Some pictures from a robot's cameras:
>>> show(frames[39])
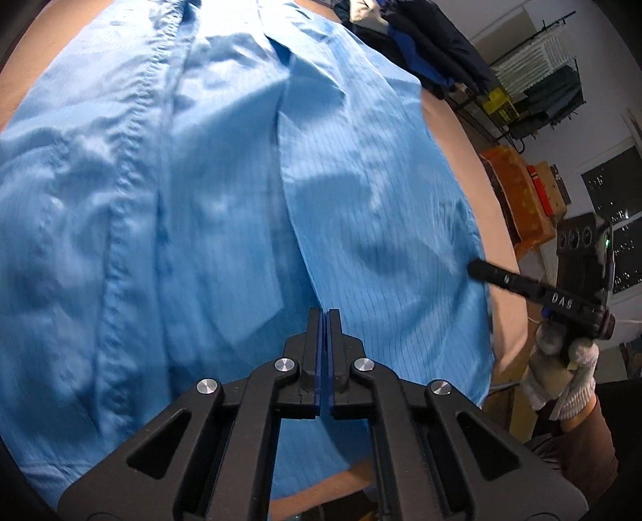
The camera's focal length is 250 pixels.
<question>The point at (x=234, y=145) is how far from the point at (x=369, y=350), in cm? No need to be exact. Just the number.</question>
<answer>15</answer>
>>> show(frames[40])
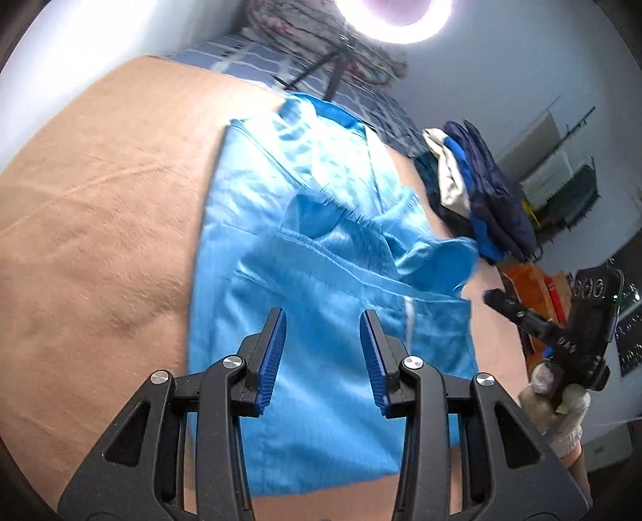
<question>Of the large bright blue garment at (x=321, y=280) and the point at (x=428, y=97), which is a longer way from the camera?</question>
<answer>point at (x=428, y=97)</answer>
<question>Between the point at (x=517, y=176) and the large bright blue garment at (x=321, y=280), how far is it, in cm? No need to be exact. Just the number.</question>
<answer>273</answer>
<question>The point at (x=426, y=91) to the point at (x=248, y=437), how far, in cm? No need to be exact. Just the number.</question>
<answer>186</answer>
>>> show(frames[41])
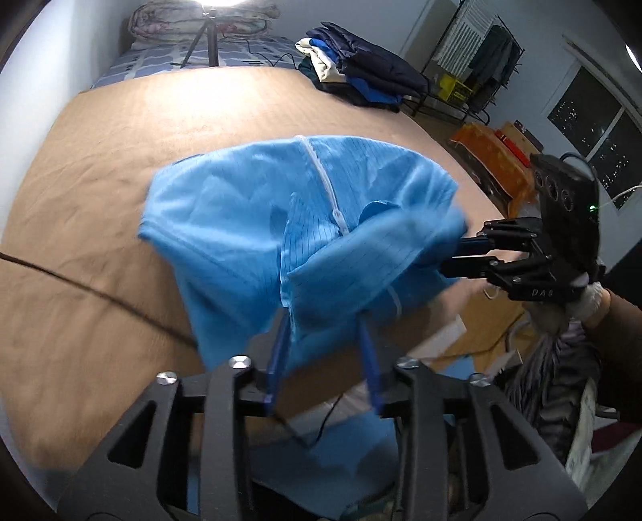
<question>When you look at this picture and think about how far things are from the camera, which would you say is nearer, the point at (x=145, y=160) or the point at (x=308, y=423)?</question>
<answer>point at (x=308, y=423)</answer>
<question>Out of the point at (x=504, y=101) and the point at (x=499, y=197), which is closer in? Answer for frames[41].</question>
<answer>point at (x=499, y=197)</answer>
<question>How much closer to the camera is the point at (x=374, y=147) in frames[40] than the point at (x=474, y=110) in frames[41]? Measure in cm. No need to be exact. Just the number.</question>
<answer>157</answer>
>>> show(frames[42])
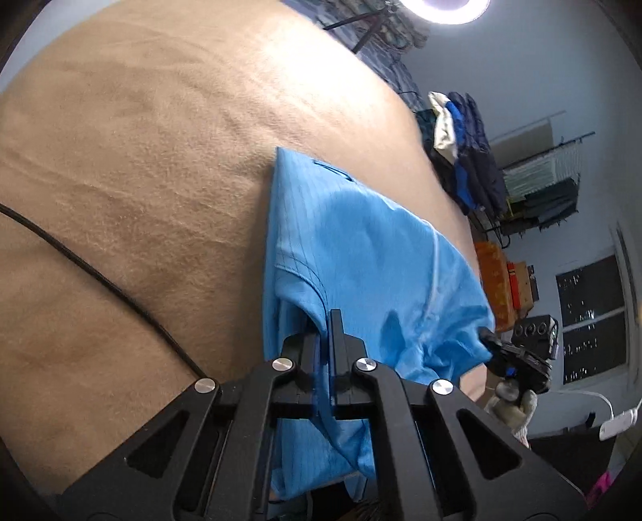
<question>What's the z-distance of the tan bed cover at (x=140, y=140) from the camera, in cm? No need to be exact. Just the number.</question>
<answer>12</answer>
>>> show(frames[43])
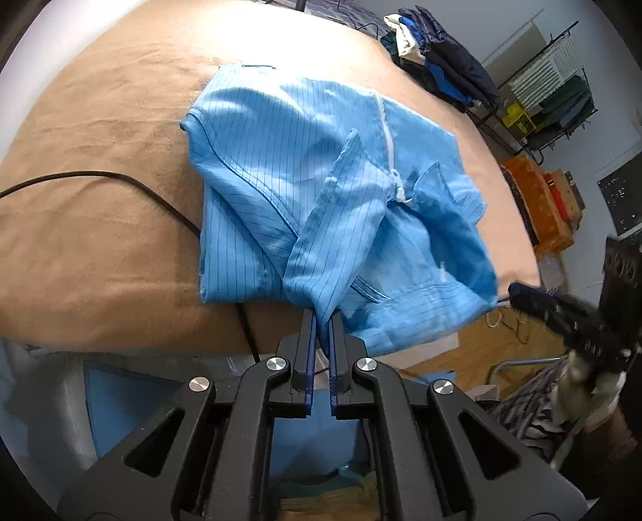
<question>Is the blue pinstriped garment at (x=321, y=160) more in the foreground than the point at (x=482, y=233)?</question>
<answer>yes</answer>
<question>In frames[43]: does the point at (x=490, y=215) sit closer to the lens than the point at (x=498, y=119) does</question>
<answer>yes</answer>
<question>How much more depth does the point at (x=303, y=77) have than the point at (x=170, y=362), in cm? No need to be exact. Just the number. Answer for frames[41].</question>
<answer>45</answer>
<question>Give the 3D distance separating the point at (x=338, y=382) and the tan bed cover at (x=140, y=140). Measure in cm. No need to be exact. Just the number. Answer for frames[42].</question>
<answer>18</answer>
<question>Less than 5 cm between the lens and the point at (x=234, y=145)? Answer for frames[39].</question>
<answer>no</answer>
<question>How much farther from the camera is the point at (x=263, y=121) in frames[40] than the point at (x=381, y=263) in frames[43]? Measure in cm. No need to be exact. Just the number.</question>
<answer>14</answer>
